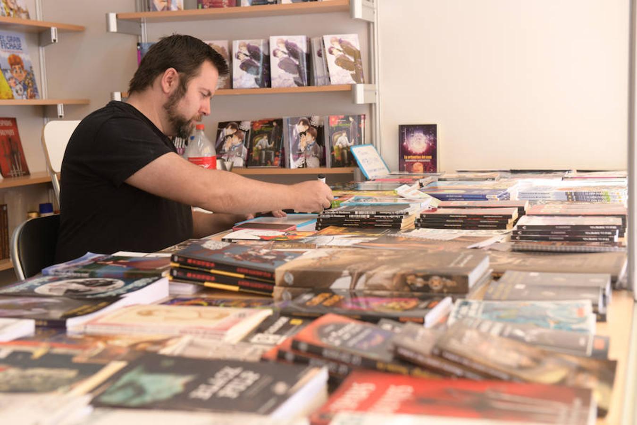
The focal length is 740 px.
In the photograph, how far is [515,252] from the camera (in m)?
1.57

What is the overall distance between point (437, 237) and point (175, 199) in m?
0.78

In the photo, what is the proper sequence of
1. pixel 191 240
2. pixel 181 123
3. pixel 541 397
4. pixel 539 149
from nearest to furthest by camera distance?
1. pixel 541 397
2. pixel 191 240
3. pixel 181 123
4. pixel 539 149

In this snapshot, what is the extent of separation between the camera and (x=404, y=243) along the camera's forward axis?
1.68 metres

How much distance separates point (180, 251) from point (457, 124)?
2.05m

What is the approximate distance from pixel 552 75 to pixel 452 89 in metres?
0.42

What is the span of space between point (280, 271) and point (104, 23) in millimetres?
2756

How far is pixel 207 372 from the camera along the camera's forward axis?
86 cm

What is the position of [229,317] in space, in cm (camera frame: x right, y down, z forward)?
(-14, 16, 113)

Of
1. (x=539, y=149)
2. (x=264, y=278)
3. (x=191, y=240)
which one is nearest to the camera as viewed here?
(x=264, y=278)

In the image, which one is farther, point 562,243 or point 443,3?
point 443,3

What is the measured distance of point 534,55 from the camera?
10.3 feet

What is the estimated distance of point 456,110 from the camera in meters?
3.25

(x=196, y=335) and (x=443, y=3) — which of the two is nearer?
(x=196, y=335)

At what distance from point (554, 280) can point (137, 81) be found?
165 cm

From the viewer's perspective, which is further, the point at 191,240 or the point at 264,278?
the point at 191,240

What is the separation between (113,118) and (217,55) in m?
0.54

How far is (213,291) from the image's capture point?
144 centimetres

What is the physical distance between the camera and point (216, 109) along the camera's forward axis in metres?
3.60

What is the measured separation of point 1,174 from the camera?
11.7 feet

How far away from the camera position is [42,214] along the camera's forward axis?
3600mm

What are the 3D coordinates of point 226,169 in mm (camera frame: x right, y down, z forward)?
(-424, -196, 3391)

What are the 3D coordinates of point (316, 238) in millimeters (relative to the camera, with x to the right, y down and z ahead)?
(-4, 65, 1821)
